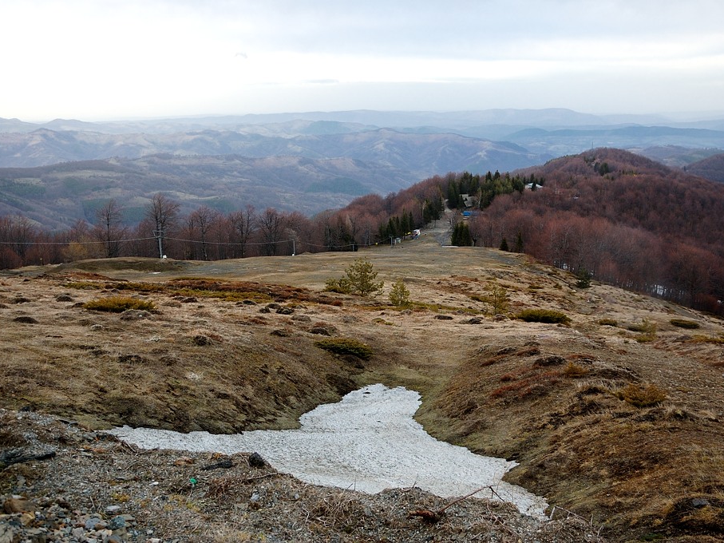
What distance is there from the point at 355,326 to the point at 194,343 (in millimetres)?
12036

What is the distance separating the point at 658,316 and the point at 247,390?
49.5m

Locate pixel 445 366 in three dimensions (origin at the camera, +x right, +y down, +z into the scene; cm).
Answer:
(385, 439, 2309)

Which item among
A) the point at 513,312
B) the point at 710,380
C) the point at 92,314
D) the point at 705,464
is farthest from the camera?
the point at 513,312

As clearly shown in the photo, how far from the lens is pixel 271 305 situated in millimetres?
34083

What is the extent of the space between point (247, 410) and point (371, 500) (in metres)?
7.39

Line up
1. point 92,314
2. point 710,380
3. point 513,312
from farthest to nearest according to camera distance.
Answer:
1. point 513,312
2. point 92,314
3. point 710,380

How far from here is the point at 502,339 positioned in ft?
83.5

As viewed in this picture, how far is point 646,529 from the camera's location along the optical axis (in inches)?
327

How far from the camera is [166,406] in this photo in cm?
1459

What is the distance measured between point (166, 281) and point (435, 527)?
52276mm

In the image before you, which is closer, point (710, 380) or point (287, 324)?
point (710, 380)

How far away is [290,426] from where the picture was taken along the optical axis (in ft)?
52.3

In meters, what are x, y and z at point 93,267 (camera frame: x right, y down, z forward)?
(-36.28, -0.55, 69.19)

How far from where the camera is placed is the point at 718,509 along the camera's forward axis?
27.0ft

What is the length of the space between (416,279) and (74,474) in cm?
5900

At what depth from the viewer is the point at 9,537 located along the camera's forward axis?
7181 millimetres

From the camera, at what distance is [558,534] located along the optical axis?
8.40 m

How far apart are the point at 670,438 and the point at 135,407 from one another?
13.6 metres

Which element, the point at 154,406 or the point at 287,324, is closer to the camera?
the point at 154,406

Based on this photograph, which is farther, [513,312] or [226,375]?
[513,312]

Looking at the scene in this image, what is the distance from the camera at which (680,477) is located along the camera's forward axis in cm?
940

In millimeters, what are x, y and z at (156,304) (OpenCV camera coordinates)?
(-12395, 2018, 30673)
